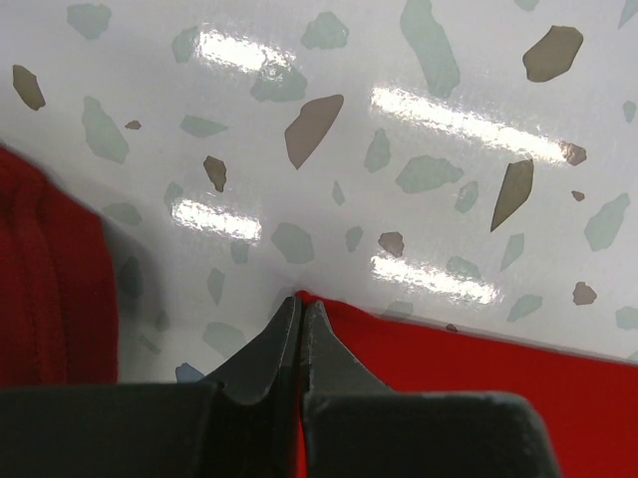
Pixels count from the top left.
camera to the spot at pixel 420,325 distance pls 15.4 centimetres
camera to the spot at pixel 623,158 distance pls 13.2 centimetres
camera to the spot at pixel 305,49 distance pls 12.2 centimetres
